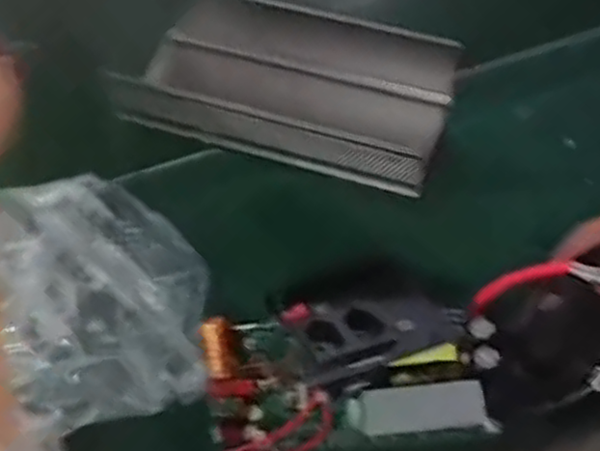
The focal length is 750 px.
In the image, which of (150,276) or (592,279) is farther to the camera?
(150,276)

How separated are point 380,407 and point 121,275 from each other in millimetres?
203

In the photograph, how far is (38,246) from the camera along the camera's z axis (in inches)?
21.16

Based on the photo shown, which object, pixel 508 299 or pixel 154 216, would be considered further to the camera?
pixel 154 216

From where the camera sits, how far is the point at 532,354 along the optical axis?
18.09 inches

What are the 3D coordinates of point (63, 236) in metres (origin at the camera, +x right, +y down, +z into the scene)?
(-0.169, 0.008, 0.537)

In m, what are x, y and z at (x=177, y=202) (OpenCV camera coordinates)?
(-0.092, -0.017, 0.565)

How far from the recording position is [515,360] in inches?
18.26

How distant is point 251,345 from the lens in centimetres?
50.5

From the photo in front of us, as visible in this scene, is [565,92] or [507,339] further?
[565,92]

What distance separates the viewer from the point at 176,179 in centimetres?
56.8

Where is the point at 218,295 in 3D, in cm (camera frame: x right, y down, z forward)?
(-6.1, 5.2, 55.6)

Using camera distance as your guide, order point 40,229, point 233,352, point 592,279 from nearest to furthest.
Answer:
point 592,279 → point 233,352 → point 40,229

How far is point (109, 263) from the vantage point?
530 mm

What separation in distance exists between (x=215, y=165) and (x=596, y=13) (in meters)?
1.036

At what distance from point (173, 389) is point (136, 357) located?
31 millimetres

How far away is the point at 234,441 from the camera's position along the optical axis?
47.7cm

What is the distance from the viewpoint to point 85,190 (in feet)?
1.776

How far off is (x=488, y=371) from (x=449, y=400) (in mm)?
30

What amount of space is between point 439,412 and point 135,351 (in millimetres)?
195

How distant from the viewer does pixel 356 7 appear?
1.358 meters

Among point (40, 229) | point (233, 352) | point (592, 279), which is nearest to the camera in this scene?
point (592, 279)

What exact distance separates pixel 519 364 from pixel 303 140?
8.25 inches
